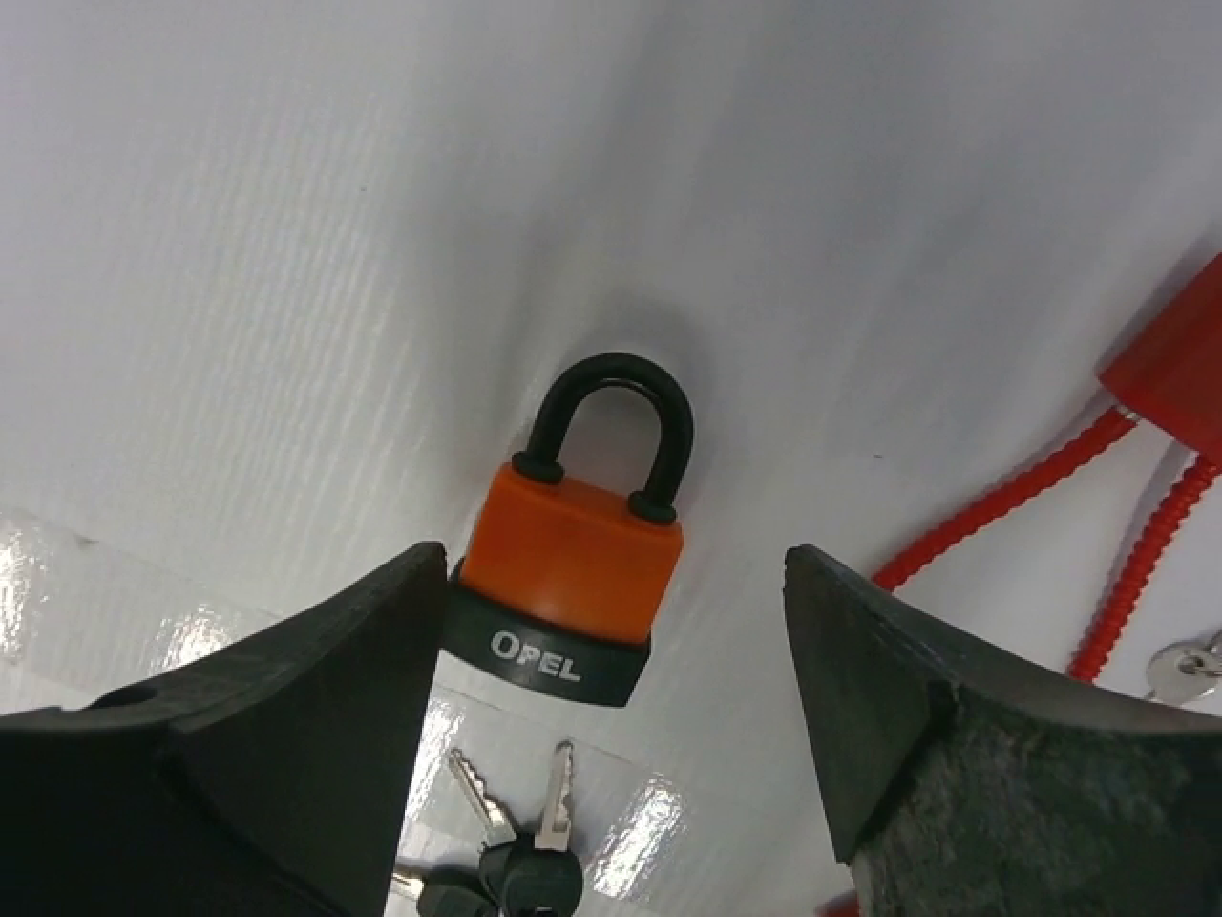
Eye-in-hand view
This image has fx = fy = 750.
Q: How far is the key near (x=499, y=822) from me, looking through this camera?
A: 20.4 cm
Q: Distance, the black shackle near (x=608, y=371) to the padlock near (x=562, y=577)?
A: 4.2 cm
Q: What would you say the width of the padlock is?
A: 4.0 cm
